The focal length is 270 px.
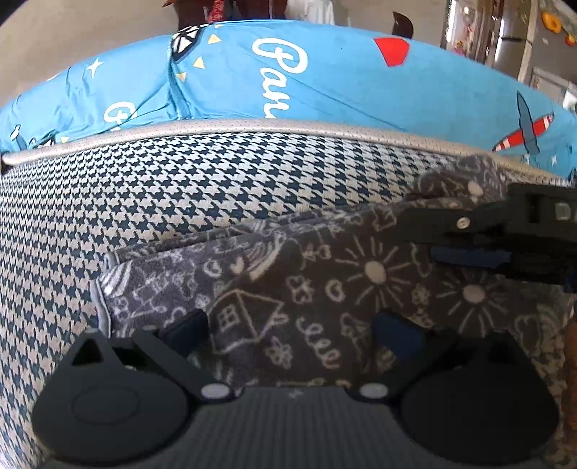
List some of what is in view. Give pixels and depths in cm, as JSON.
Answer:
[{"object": "cushion", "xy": [180, 202], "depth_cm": 25.8}, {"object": "garment", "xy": [307, 288], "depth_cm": 15.8}, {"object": "bedding", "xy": [324, 79], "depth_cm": 33.6}]

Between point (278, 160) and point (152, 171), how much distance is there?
16.0cm

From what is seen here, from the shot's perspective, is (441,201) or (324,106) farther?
(324,106)

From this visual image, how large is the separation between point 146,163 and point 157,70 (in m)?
0.18

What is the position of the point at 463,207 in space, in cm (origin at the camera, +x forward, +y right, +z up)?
(17.1, 12.7, 3.0)

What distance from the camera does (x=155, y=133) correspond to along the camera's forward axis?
355mm

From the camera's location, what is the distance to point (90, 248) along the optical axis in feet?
0.71

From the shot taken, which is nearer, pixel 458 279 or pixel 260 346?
pixel 260 346

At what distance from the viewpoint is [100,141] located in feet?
1.17

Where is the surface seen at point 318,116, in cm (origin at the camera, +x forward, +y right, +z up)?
(36.8, 3.7, 19.8)

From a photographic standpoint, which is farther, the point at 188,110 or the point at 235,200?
the point at 188,110

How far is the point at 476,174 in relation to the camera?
0.21 meters

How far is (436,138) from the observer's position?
1.185ft

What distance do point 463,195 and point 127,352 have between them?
23.9cm

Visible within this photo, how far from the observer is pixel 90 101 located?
0.34 m

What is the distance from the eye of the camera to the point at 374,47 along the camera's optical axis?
0.30 meters

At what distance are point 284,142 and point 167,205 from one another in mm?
171

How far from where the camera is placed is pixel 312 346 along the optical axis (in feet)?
0.46
